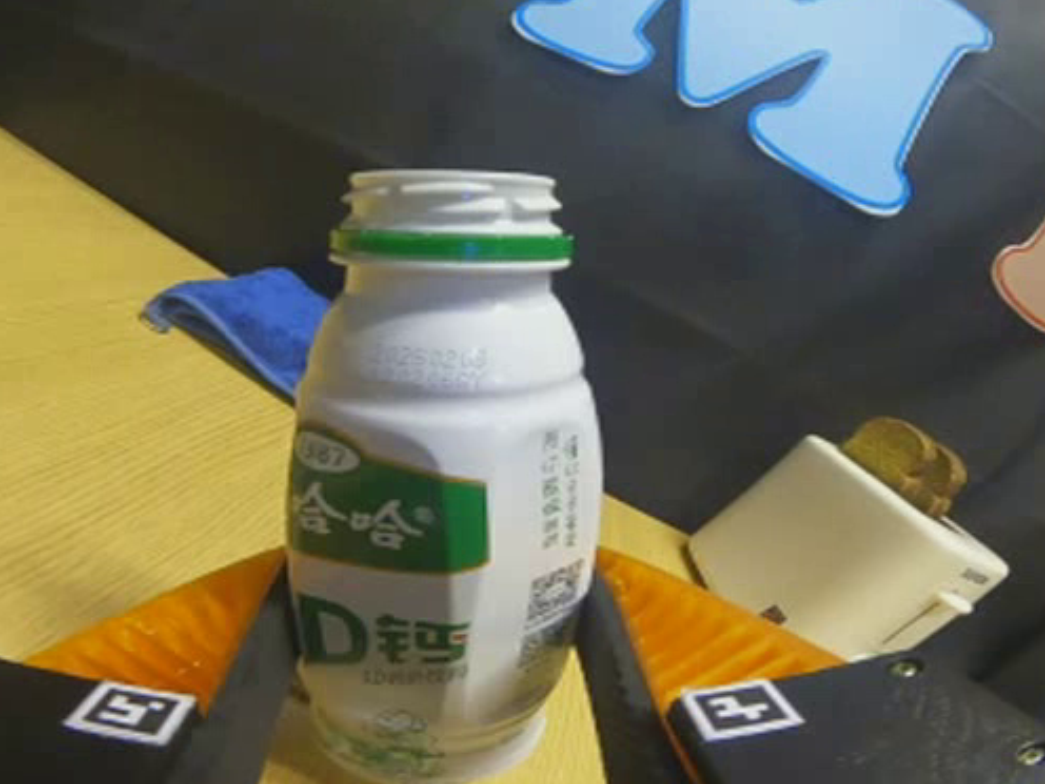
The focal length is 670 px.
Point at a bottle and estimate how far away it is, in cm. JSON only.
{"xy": [441, 462], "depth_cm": 9.6}
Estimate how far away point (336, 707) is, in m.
0.11
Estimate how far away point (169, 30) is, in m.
0.57
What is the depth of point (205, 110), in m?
0.58
